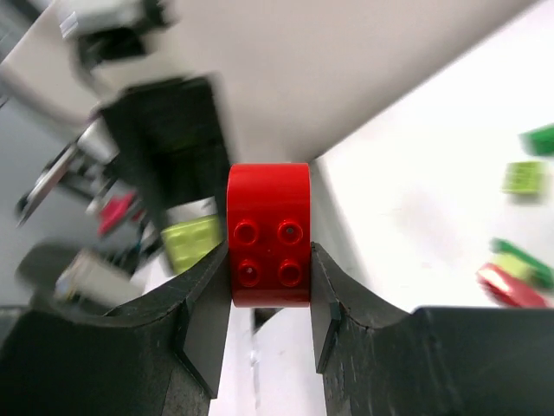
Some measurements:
**Question:** Which direction, as seen by the camera, would carry the red lego at column 268, row 195 toward the green lego at column 524, row 175 rather than away from it: left or right?
[A] right
[B] left
**Answer:** A

**Question:** A list of the two items meant to run from right to left was accidentally written left to right. Which item heads that mistaken list, the green lego at column 524, row 175 or the red lego at column 268, row 195?
[A] the red lego
[B] the green lego
**Answer:** A

**Question:** Which wording, closer to or farther from, turns 'the red lego at column 268, row 195 is ___ the lens than the green lego at column 524, row 175' into an incorrect statement?
[A] farther from
[B] closer to
**Answer:** A

**Question:** To touch the green lego at column 524, row 175, would the camera have to travel farther than the red lego at column 268, row 195 is from it?
[A] no
[B] yes
**Answer:** B

